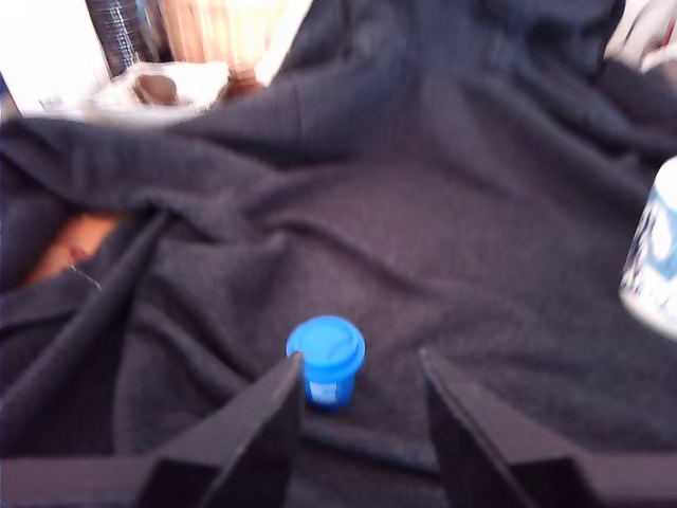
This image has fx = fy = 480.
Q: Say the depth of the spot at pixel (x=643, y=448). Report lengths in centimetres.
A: 20.8cm
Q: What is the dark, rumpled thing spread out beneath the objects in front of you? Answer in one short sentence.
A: It is a dark piece of fabric with folds in it.
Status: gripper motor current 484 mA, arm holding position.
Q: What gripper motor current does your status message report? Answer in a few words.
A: 484 mA
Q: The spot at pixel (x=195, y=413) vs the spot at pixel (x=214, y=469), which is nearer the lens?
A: The spot at pixel (x=214, y=469)
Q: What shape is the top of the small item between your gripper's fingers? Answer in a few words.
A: Round, like a disc
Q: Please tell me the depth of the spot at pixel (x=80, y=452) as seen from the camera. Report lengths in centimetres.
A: 21.0cm
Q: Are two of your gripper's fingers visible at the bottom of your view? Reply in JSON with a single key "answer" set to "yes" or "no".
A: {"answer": "yes"}
